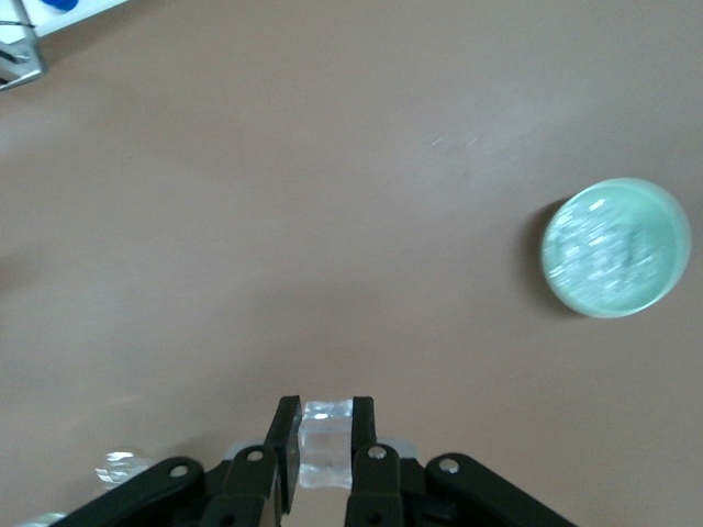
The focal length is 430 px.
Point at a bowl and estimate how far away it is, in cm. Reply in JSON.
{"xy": [616, 244], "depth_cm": 45.4}
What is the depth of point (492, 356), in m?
0.490
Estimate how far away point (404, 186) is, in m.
0.478
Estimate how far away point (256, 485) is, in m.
0.103
